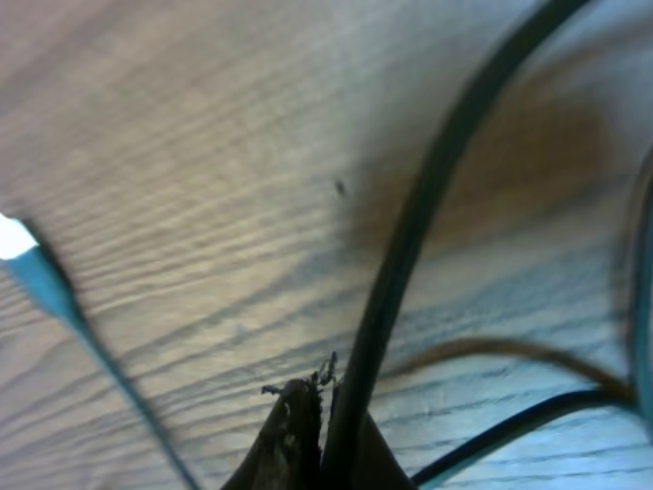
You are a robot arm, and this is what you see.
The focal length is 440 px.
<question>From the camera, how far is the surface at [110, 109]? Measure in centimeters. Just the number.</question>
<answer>14.5</answer>
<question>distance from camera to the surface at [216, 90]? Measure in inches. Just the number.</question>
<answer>5.0</answer>
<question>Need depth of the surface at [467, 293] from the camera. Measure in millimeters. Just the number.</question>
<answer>116</answer>
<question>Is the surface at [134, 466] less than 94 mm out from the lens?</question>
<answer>No.</answer>
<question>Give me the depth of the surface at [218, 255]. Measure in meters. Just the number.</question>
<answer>0.144</answer>
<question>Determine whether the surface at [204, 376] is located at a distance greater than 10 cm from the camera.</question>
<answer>Yes.</answer>
